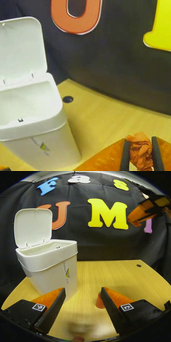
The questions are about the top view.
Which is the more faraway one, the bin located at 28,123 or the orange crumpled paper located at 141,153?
the bin
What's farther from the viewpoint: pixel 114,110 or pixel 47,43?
pixel 47,43
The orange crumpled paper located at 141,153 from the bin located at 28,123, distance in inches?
around 9.9 inches
